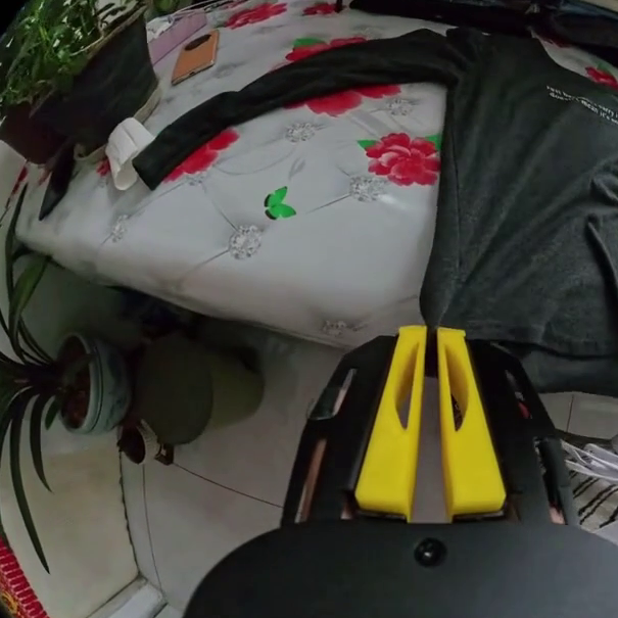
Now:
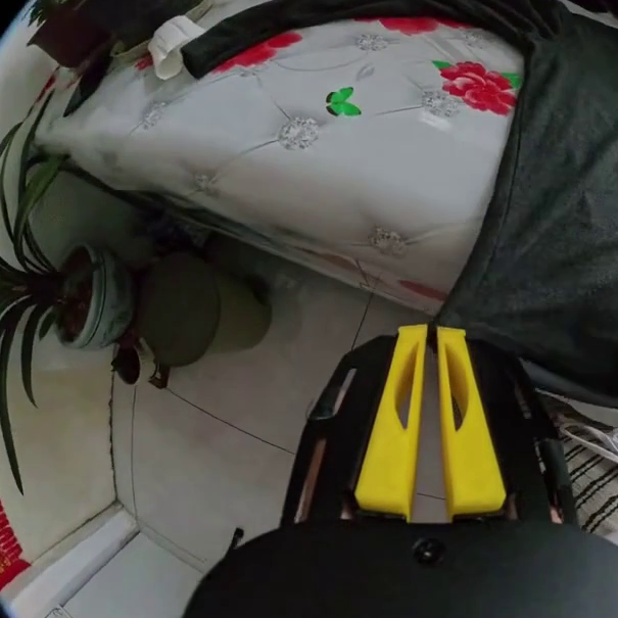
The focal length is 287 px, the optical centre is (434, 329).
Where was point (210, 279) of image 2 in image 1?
[200, 358]
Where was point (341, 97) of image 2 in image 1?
[277, 199]
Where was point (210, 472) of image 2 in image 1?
[227, 540]
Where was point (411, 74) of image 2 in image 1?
[338, 160]
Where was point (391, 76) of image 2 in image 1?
[320, 166]
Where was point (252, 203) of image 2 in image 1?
[219, 306]
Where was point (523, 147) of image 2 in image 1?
[449, 215]
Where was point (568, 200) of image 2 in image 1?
[501, 257]
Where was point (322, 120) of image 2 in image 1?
[263, 225]
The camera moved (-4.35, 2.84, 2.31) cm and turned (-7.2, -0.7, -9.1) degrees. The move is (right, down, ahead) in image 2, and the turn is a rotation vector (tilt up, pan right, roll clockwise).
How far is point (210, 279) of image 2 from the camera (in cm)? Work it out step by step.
Same point in image 1: (200, 358)
Lens distortion: too large to triangulate
Depth ≈ 59.7 cm
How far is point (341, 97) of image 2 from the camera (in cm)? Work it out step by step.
Same point in image 1: (277, 199)
Lens distortion: too large to triangulate
Depth ≈ 20.2 cm
